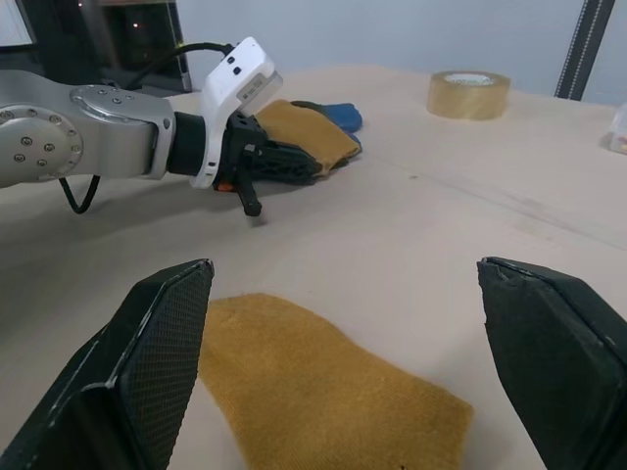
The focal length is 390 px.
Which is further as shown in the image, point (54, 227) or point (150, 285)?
point (54, 227)

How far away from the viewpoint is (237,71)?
0.281m

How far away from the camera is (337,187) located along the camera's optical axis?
0.361 meters

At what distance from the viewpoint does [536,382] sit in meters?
0.073

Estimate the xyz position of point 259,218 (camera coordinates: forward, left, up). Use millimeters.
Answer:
(317, 41, 14)

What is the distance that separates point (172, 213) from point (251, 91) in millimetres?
123

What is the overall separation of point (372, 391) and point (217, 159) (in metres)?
0.203

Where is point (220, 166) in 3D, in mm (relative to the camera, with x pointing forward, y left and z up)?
(308, 70, 55)

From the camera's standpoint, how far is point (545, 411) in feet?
0.230

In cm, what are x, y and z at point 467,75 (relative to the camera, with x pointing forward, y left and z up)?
(55.9, -23.3, 23.5)

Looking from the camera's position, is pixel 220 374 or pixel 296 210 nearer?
pixel 220 374

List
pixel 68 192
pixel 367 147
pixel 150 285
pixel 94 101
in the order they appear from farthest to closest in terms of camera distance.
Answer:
pixel 367 147
pixel 68 192
pixel 94 101
pixel 150 285

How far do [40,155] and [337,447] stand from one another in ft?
0.780

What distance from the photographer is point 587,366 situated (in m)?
0.061

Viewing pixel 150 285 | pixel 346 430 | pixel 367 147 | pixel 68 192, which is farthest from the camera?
pixel 367 147

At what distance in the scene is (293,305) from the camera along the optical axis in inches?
9.08

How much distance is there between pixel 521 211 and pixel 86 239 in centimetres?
35.4

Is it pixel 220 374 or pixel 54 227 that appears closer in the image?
pixel 220 374

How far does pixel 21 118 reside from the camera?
221mm

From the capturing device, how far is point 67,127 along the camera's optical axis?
0.779 feet

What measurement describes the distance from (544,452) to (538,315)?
25 mm

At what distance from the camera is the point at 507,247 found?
27.9 centimetres

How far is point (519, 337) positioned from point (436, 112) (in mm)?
519
